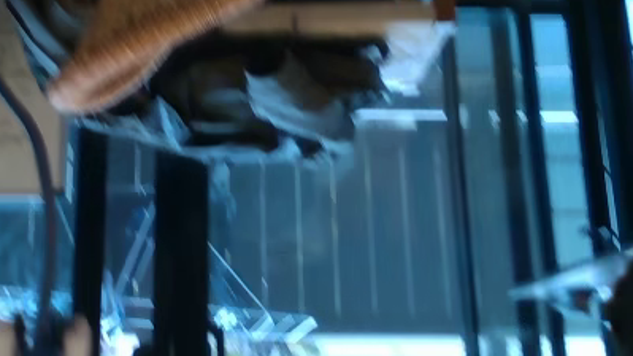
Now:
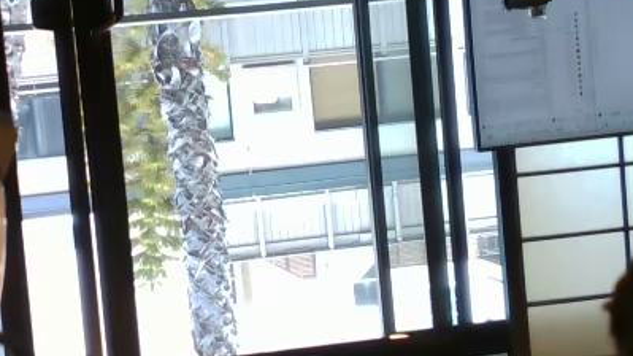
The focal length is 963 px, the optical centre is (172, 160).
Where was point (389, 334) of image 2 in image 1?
out of view
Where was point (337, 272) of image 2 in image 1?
out of view
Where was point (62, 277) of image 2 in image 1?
out of view
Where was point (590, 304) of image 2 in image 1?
out of view
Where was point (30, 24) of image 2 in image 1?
out of view
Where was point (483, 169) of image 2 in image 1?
out of view
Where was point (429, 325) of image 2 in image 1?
out of view
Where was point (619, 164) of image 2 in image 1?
out of view
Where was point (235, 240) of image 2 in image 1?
out of view
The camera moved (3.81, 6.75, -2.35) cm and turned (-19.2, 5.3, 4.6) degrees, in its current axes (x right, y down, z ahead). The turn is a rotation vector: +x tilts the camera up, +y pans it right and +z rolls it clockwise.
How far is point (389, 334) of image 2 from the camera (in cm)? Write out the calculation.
In image 1: out of view, so can't triangulate
Depth: about 277.7 cm
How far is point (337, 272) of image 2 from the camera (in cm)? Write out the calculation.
In image 1: out of view, so can't triangulate
Depth: about 277.1 cm
